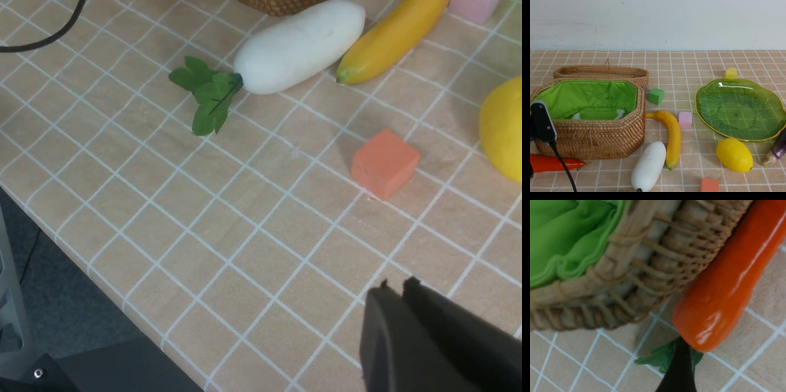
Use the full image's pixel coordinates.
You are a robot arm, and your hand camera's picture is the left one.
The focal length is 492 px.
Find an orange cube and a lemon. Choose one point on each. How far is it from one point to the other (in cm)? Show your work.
Orange cube: pixel (385, 163), depth ~ 37.9 cm
Lemon: pixel (511, 131), depth ~ 35.3 cm
Gap across the image ~ 8.3 cm
Depth gap = 37.9 - 35.3 = 2.6 cm
Straight-line distance = sqrt(gap across the image**2 + depth gap**2) = sqrt(8.3**2 + 2.6**2) = 8.7 cm
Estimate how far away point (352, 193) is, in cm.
41.4
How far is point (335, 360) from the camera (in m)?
0.360
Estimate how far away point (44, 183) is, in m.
0.485
